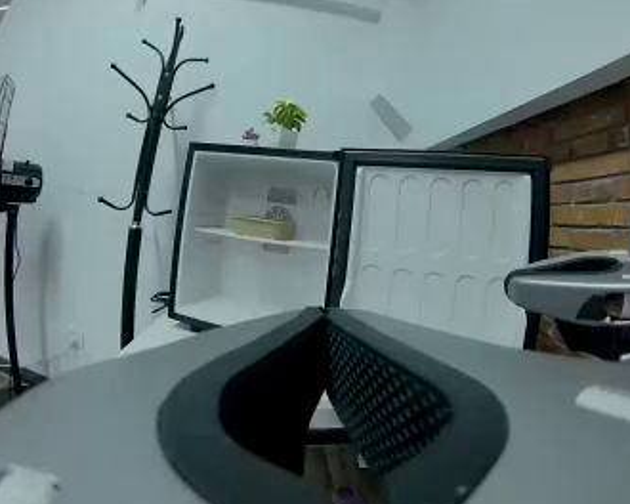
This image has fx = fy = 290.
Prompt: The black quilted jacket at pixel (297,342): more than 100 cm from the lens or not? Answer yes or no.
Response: black quilted jacket not found

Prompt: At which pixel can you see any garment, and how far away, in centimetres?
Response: no garment in this image

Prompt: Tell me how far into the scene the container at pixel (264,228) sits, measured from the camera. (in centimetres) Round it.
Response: 71

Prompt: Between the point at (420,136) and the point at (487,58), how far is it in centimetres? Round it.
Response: 44

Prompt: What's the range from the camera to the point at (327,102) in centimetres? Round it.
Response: 115

